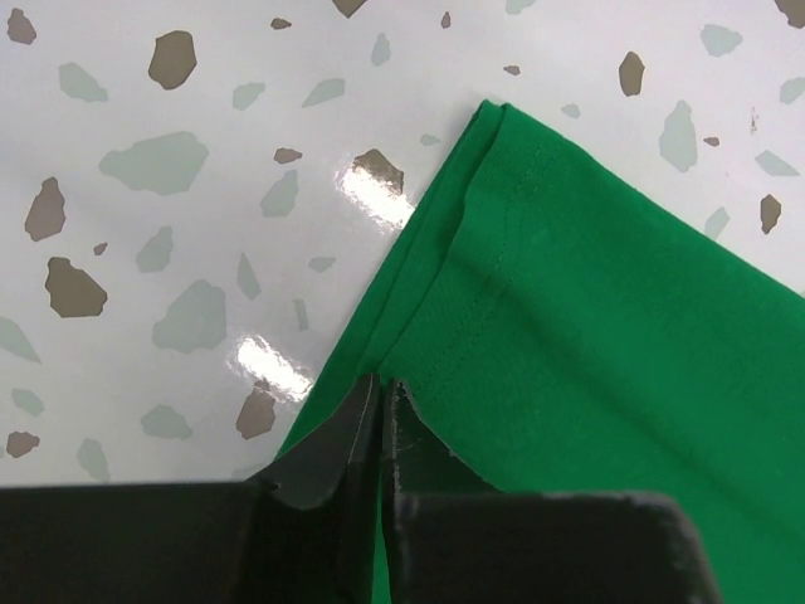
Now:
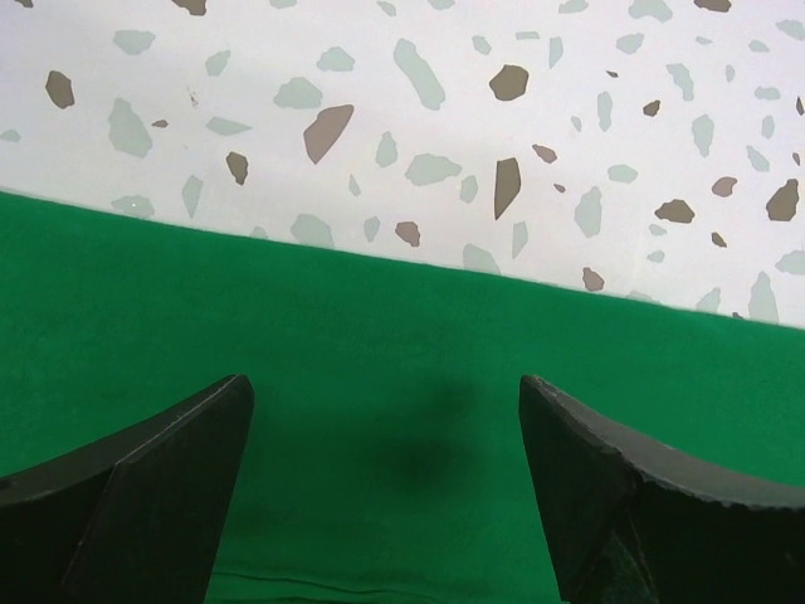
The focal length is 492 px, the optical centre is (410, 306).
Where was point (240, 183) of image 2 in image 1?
[765, 231]
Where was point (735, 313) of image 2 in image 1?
out of view
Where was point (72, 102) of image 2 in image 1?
[637, 92]
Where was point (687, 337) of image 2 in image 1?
out of view
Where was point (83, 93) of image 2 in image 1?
[651, 86]
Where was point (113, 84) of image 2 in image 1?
[682, 84]
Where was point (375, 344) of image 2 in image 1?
out of view
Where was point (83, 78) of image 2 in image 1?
[656, 70]
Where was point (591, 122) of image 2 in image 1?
out of view
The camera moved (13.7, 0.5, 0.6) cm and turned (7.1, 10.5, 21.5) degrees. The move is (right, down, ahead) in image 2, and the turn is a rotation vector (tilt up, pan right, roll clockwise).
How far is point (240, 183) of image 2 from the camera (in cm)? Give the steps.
Same point in image 1: (765, 231)
Lens distortion: small
Without the rotation = (765, 231) rotated by (-7.1, -10.5, -21.5) degrees = (604, 201)
Disparity in x = 604 - 240 = 364 px
Pixels from centre = 604 - 410 = 194 px
Depth = (focal length * move right - pixels from centre * move ahead) / disparity = (492 * 13.7 - 194 * 0.6) / 364 = (6740.4 - 116.4) / 364 = 6624 / 364 = 18.2 cm
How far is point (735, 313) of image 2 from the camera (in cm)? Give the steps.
Same point in image 1: out of view, so can't triangulate
Depth by eye: about 21.2 cm
